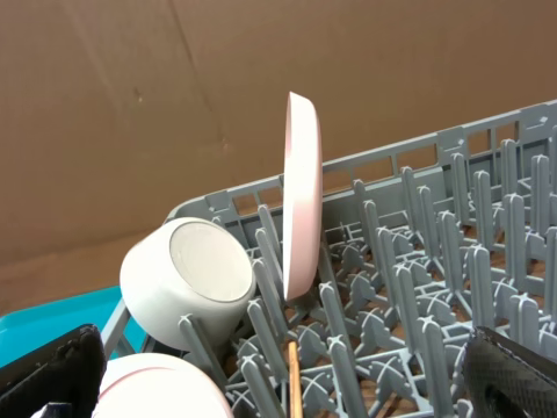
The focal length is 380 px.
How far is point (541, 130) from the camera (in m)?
0.41
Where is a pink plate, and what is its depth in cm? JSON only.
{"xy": [301, 193], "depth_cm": 26.9}
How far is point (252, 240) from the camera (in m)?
0.49
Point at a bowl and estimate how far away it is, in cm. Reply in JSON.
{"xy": [193, 279], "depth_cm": 29.4}
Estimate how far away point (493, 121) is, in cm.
41.0
